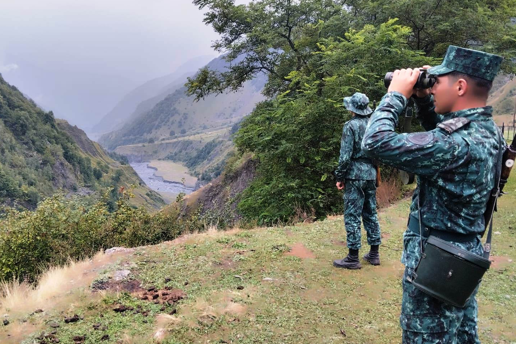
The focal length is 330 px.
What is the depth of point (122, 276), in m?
5.160
